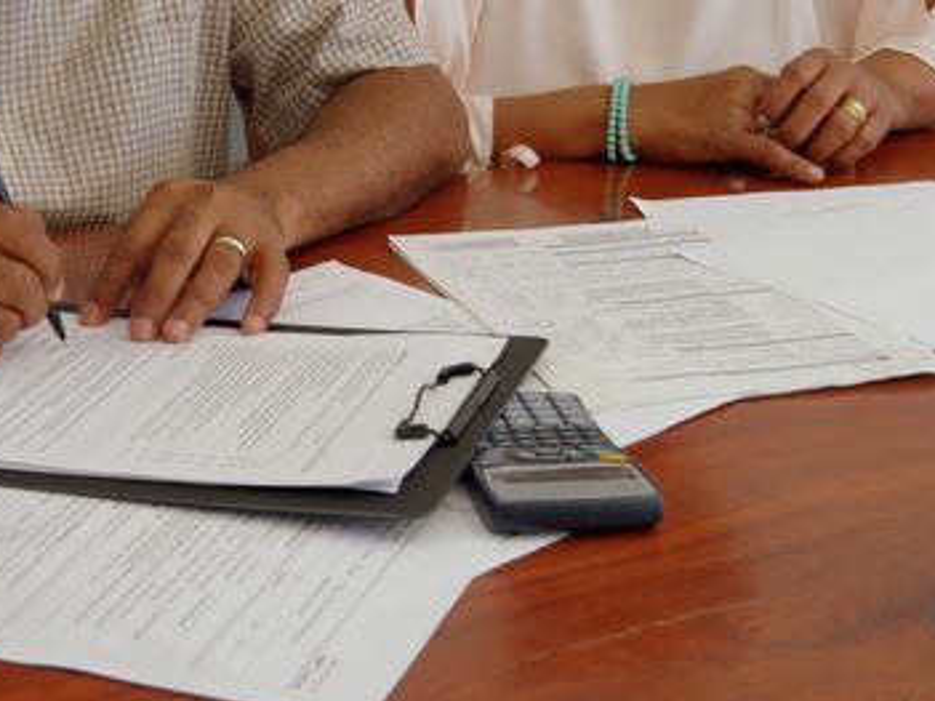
How far apart are the pocket calculator seen at 558,470 and the black clipboard seen at 259,499 in real space, point to point? Approximately 0.110 m
